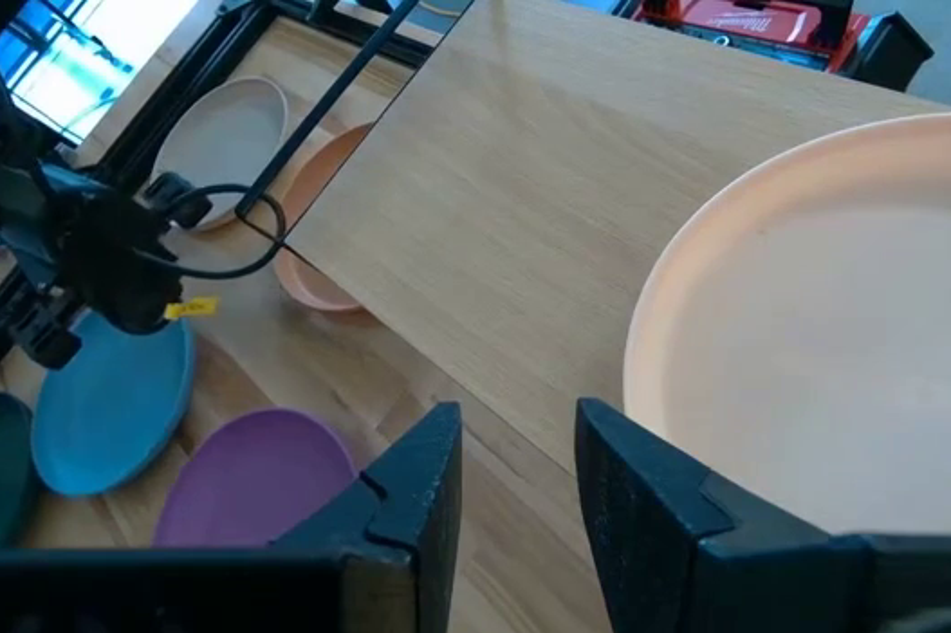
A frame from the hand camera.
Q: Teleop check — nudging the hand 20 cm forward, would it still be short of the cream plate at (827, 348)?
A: no
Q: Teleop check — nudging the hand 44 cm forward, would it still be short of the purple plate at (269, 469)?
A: no
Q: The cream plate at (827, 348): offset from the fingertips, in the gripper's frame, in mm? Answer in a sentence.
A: The TCP reaches the cream plate at (827, 348) after a tool-frame translation of 117 mm right, 24 mm down and 93 mm forward.
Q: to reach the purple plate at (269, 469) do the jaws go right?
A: no
